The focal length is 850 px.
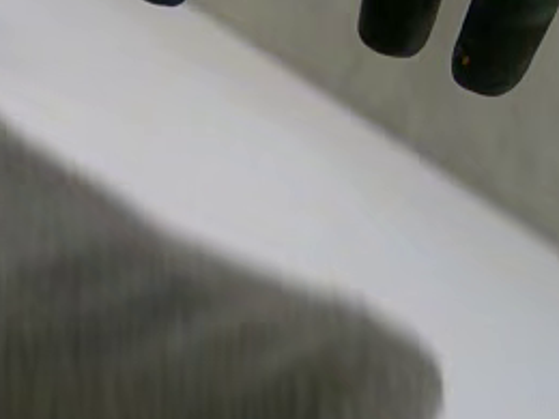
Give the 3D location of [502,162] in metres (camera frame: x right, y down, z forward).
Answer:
(0.165, -0.034, 0.683)

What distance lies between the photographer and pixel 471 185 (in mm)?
693

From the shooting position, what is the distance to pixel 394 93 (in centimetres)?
71.4

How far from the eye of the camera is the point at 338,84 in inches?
28.93

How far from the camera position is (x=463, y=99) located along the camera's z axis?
0.692 meters

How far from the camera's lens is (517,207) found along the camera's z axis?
2.236ft

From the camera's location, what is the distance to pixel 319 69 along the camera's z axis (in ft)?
2.432

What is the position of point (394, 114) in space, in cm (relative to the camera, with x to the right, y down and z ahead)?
(9.0, -7.5, 71.6)

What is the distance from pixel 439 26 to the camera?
696mm

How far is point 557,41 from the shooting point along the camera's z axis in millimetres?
659

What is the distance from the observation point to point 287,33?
750mm
